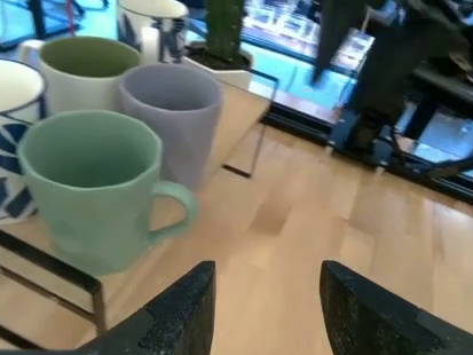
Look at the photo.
**Question:** Is it the white mug at 85,62 or the teal green ceramic mug at 89,152 that is closer to the gripper's fingertips?
**Answer:** The teal green ceramic mug.

**Question:** Picture-wise, is the teal green ceramic mug at 89,152 up or down from the white handle?
**Answer:** Down.

**Question:** If the gripper wants to steer clear of the white handle, which way should it move laterally?
**Answer:** Right.

